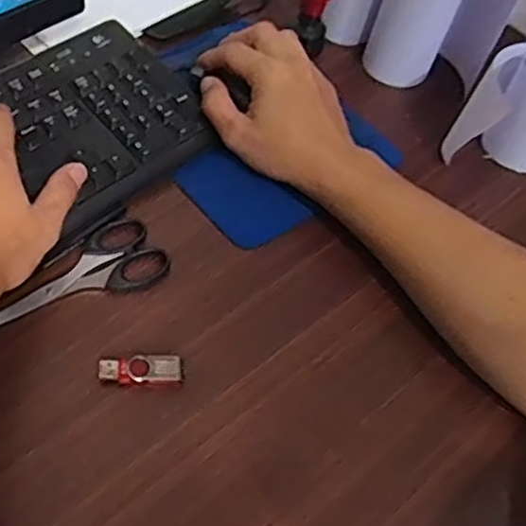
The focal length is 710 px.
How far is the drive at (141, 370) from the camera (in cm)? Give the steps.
Edges: (97, 370), (184, 370)
Actual span ≈ 5.5 cm
Span in pixels = 184 − 97 = 87 px
Distance from the camera = focal length × actual span ÷ span in pixels = 710 × 5.5 ÷ 87 = 44.9 cm
